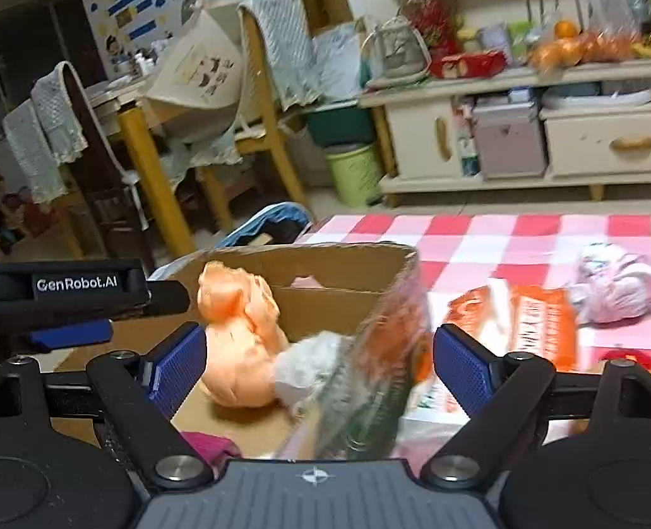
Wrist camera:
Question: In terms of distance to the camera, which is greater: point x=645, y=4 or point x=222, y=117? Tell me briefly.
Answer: Point x=222, y=117 is further.

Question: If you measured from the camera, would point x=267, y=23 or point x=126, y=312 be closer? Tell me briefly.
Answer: Point x=126, y=312.

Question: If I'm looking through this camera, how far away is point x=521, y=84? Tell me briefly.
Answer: About 3.9 feet from the camera.

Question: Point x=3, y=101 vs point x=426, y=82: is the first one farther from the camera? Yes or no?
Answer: yes

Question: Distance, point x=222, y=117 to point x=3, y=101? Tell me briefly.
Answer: Just about 10.0 feet.

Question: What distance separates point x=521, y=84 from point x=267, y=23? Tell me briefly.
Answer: About 2.8 feet apart.

